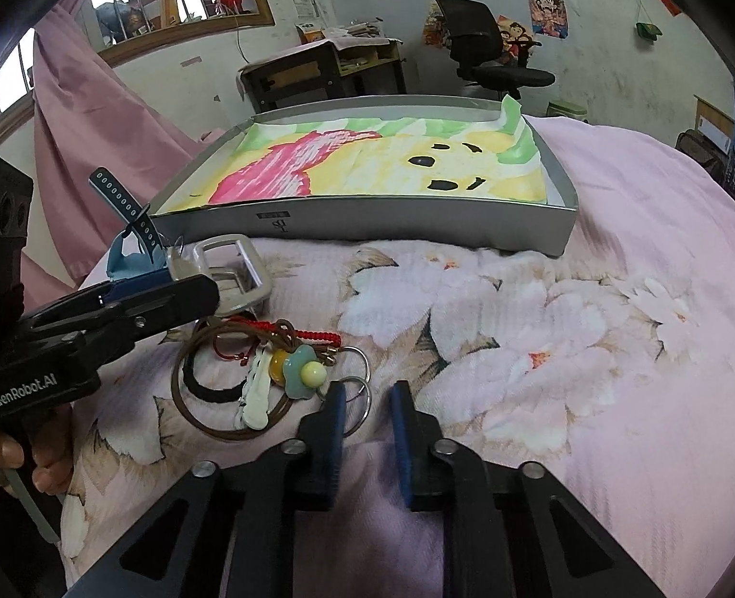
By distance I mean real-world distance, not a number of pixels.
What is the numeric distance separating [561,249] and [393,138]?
8.22 inches

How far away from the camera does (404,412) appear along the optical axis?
0.095 m

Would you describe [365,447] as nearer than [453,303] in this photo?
Yes

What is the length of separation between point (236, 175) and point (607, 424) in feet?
1.200

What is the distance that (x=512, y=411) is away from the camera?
9.4cm

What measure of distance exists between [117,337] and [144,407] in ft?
0.160

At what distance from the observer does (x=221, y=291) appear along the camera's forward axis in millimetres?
152

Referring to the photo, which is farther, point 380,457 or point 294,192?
point 294,192

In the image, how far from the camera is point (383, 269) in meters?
0.156

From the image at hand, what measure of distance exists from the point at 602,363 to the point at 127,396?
22.5cm

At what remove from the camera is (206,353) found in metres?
0.133

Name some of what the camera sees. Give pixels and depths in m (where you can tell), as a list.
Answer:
- clip [233,273]: 0.165 m
- box [362,222]: 0.164 m
- flower charm [305,371]: 0.119 m
- pink curtain [89,126]

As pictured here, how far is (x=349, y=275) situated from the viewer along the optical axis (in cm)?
15.9

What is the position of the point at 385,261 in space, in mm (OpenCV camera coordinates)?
(9, -21, 159)

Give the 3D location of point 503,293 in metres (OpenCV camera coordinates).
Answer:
(0.063, -0.003, 0.127)

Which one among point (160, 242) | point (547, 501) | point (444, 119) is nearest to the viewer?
point (547, 501)

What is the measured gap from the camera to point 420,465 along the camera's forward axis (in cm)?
7.2

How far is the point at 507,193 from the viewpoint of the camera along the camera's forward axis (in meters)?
0.192
